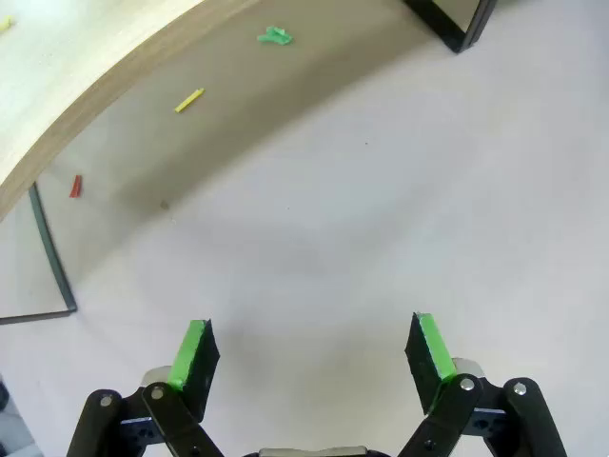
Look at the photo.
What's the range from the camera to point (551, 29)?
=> 228 mm
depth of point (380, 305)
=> 230 mm
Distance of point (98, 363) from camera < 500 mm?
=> yep
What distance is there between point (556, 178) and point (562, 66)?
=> 115 mm
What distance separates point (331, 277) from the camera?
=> 235 mm
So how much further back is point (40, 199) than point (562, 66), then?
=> 51 mm
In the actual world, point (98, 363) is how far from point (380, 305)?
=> 244 mm
